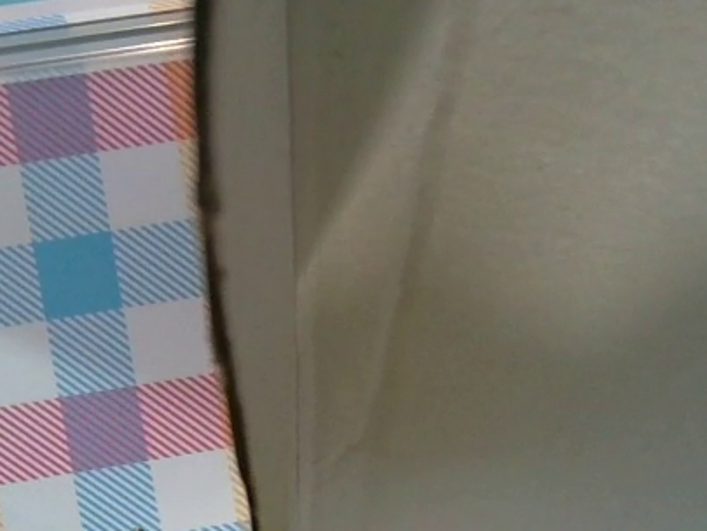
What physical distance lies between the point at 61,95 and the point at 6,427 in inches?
14.65

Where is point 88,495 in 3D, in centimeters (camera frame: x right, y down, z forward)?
(-29.7, 25.8, 72.4)

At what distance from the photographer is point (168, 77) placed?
2.470ft

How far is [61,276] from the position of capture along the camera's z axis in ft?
2.382

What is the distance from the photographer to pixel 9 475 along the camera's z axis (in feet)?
2.325

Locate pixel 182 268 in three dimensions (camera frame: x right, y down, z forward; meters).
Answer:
(-0.191, 0.003, 0.751)

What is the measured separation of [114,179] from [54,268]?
4.66 inches

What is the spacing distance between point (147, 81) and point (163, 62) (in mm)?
27

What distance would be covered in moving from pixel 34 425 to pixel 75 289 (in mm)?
160

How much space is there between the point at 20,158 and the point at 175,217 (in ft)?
0.594

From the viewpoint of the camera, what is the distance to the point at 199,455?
74.9 centimetres

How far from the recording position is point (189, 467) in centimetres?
74.6

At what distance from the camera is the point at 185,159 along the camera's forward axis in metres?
0.755

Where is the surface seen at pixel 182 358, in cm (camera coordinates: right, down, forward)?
(-19.2, 10.5, 74.8)

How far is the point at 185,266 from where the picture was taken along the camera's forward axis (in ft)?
2.465

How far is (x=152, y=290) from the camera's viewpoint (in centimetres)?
74.4

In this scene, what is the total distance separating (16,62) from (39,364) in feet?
1.074

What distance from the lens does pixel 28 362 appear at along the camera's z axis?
0.716 meters
